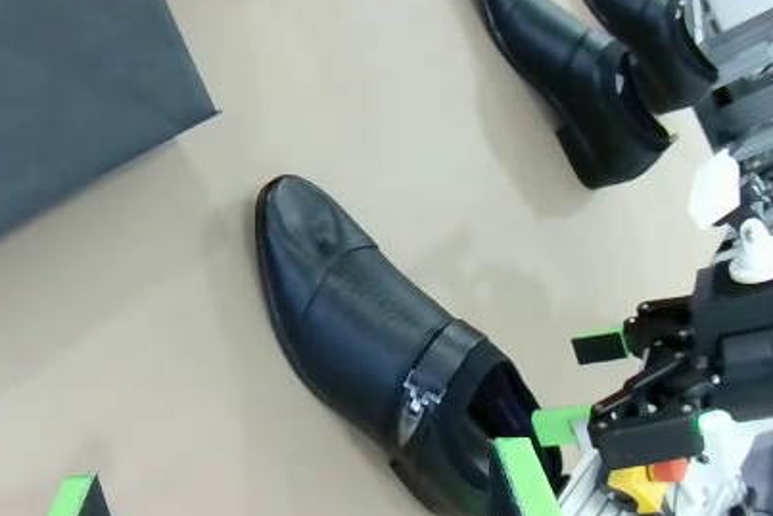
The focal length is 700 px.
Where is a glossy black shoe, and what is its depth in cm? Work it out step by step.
Position in the image: (369, 342)
Edge pixels: (327, 402), (430, 299)
Size in the image = √((430 - 327)² + (402 - 299)²) = 146 px
Actual size ≈ 9.1 cm
Distance from the camera = focal length · actual size / size in the image = 700 · 9.1 / 146 = 43.6 cm
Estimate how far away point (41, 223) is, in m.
0.38
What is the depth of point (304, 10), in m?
0.52
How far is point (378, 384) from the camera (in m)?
0.41
